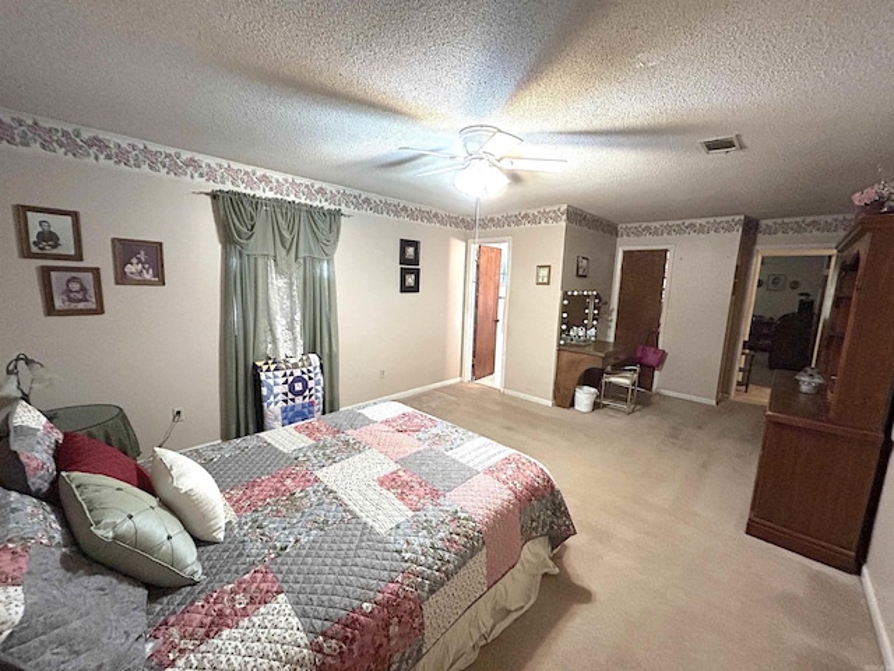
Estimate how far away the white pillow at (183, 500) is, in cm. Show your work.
Endpoints: (152, 449), (225, 533)
Physical span ≈ 38.9 cm
Span in pixels = √((225 − 152)² + (533 − 449)²) = 111 px
Focal length ≈ 370 px
Depth = focal length × physical span / span in pixels = 370 × 38.9 / 111 = 129.7 cm
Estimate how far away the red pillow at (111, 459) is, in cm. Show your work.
Endpoints: (55, 455), (150, 478)
Physical span ≈ 34.4 cm
Span in pixels = √((150 − 55)² + (478 − 455)²) = 98 px
Depth = focal length × physical span / span in pixels = 370 × 34.4 / 98 = 129.9 cm
